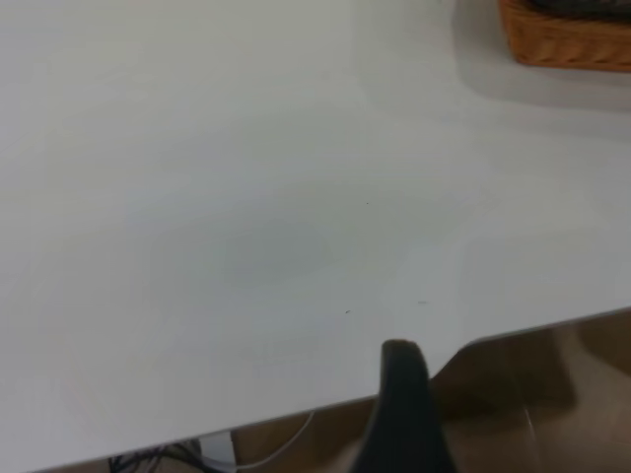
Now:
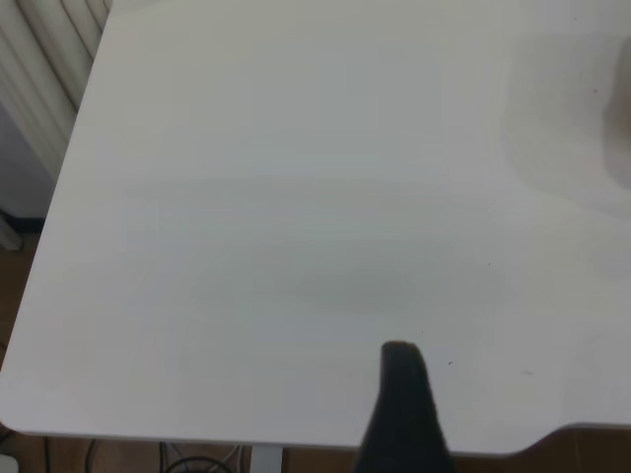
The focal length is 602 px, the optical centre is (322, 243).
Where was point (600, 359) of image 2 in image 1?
[487, 272]
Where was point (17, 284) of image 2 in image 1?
out of view
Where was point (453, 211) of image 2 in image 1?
[322, 155]
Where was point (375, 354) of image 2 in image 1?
[272, 320]
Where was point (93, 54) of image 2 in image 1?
out of view
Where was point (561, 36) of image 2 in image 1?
out of view
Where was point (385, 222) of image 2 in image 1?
[256, 181]
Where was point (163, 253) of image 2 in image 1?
[21, 268]
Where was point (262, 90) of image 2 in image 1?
[92, 61]
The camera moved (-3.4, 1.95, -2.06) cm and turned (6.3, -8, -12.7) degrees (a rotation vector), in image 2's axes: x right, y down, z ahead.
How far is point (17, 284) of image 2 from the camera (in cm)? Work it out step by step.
Same point in image 1: out of view, so can't triangulate
Depth ~ 144.6 cm
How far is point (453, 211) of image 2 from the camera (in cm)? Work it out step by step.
Same point in image 1: (322, 155)
Lens distortion: small
Corrected for the turn = (322, 155) rotated by (-6.3, 8, 12.7) degrees = (418, 232)
Parallax in x = 418 - 453 = -35 px
Pixels from centre = 418 - 322 = 96 px
Depth = (focal length * move right - pixels from centre * move ahead) / parallax = (602 * (-3.4) - 96 * (-2.06)) / (-35) = (-2046.8 - (-197.76)) / (-35) = -1849.04 / (-35) = 52.8 cm
